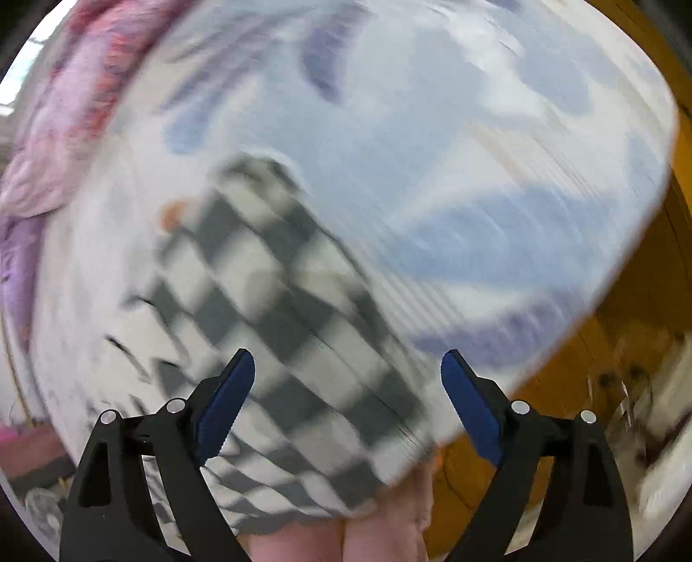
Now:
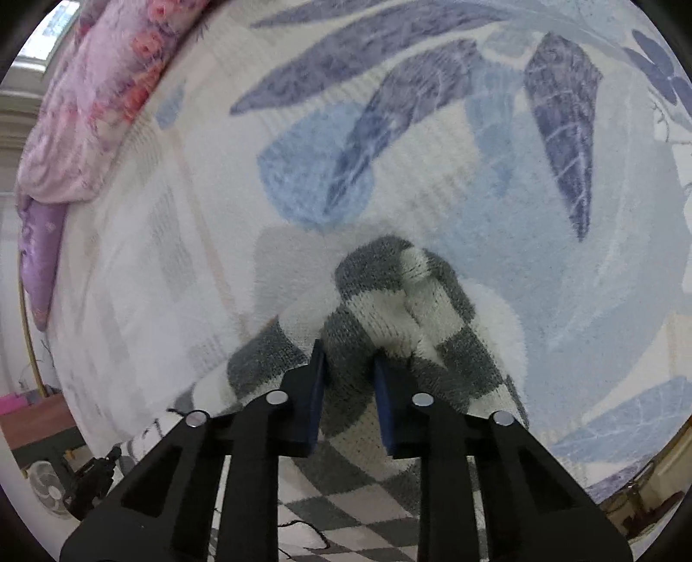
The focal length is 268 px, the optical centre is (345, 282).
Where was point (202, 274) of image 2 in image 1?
[129, 204]
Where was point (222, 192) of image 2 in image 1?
[143, 157]
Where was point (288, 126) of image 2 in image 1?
[173, 114]
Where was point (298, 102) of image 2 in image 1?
[179, 101]
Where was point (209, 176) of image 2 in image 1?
[137, 151]
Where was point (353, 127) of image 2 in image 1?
[198, 104]
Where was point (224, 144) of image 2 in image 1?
[145, 133]
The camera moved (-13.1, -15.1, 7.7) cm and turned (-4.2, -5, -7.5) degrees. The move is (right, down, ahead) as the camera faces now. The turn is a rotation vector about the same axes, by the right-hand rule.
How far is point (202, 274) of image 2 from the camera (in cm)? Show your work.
In image 1: (129, 204)
Lens distortion: too large to triangulate
Depth ~ 19.3 cm
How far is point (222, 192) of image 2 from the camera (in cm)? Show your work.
In image 1: (143, 157)
Lens distortion: too large to triangulate
Depth ~ 18.3 cm
